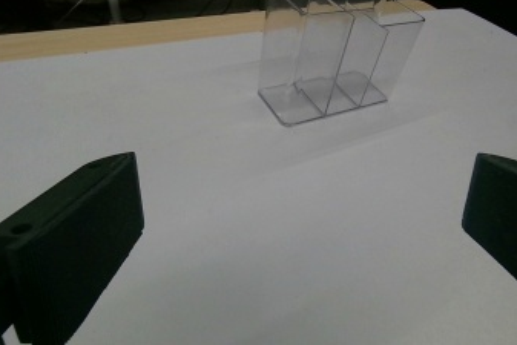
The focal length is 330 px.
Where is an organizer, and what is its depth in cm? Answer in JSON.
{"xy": [341, 34], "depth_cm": 25.2}
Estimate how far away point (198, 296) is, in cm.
18.6
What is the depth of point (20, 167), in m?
0.23
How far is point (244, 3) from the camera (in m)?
1.92
